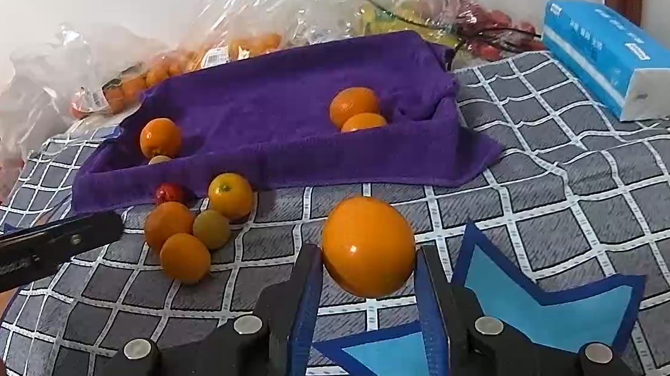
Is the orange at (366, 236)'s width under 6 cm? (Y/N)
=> Y
